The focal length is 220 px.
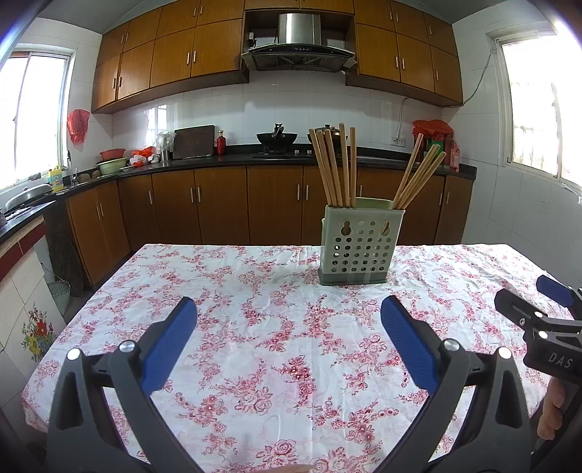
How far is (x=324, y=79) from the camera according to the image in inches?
63.57

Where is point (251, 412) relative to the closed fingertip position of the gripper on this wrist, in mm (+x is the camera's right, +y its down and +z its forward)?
(-37, 136, 36)

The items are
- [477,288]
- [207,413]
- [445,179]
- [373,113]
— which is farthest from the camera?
[373,113]

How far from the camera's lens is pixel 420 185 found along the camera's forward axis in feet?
0.945

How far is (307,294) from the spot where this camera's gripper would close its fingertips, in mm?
229

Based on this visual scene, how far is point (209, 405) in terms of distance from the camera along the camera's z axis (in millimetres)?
167

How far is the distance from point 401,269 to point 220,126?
6.263ft

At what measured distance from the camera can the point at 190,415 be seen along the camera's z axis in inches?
5.98

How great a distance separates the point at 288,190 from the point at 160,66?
1.535m

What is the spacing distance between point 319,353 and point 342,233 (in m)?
0.181

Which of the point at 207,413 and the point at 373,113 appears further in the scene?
the point at 373,113

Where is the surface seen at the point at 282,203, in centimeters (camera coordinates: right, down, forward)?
(-4.9, -22.6, 149.3)

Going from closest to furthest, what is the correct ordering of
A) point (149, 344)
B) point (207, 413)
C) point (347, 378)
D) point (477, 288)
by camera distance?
point (149, 344) → point (207, 413) → point (347, 378) → point (477, 288)

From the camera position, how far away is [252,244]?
1605 millimetres

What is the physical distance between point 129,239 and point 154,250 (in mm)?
1516

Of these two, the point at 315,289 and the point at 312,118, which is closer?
the point at 315,289

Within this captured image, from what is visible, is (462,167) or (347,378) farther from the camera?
(462,167)

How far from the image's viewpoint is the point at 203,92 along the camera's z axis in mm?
1625

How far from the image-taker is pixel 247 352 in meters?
0.241

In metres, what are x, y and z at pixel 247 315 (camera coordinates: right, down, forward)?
(-0.061, 0.111, 0.301)

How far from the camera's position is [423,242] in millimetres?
1633

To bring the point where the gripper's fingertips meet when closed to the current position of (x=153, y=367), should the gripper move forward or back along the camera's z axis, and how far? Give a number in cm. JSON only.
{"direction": "back", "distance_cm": 6.9}

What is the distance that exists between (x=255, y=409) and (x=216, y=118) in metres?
2.088

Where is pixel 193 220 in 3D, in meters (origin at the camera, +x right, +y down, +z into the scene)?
(-0.697, -0.125, 1.516)

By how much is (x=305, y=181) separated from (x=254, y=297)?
1.201 metres

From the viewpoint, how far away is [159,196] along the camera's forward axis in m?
1.432

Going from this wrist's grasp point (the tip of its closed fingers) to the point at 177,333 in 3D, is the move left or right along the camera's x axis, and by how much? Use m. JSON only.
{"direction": "left", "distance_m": 0.051}
